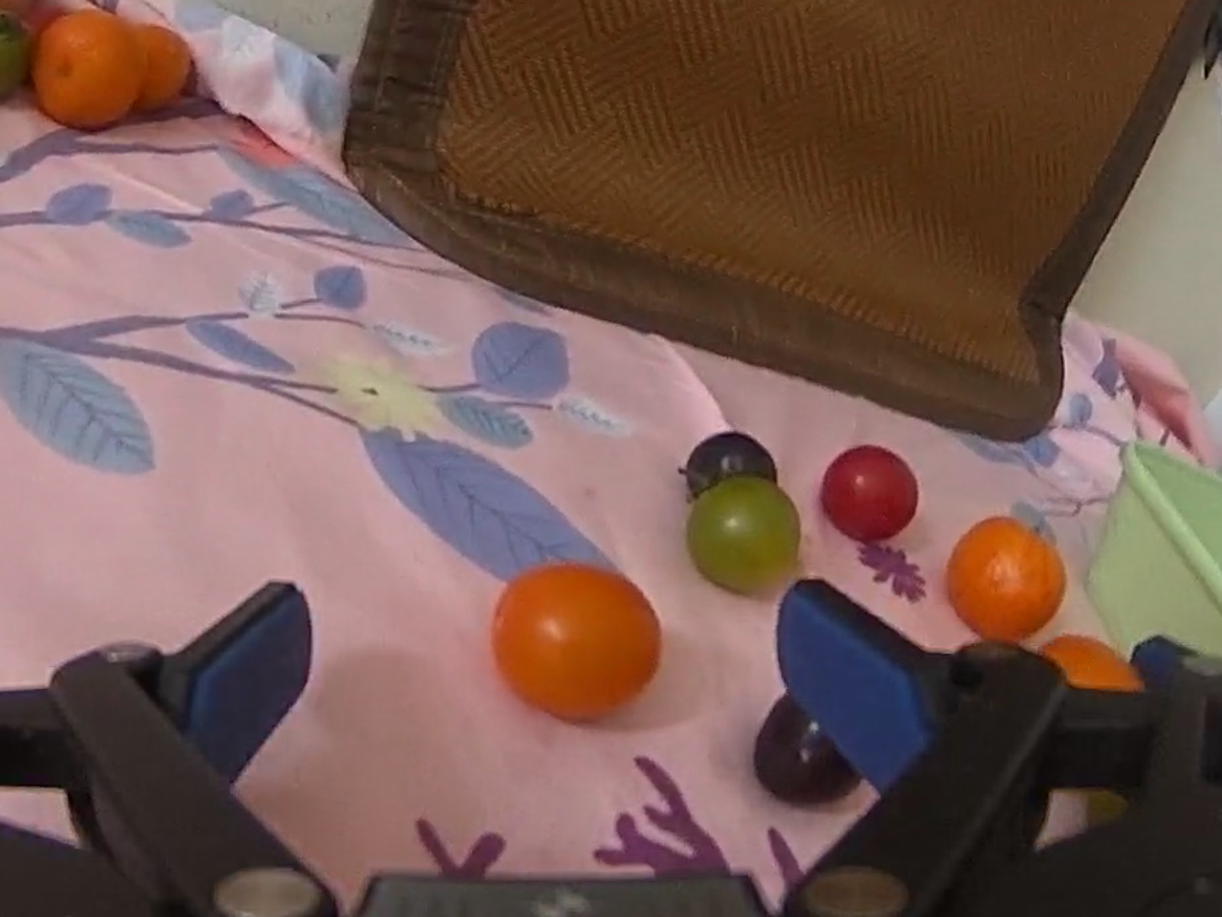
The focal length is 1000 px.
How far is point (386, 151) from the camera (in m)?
0.36
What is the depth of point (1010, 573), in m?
0.26
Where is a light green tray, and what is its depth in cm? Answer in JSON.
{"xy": [1191, 543], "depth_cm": 27.8}
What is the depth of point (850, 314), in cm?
42.1
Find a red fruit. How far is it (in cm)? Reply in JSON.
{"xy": [873, 495], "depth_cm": 27.7}
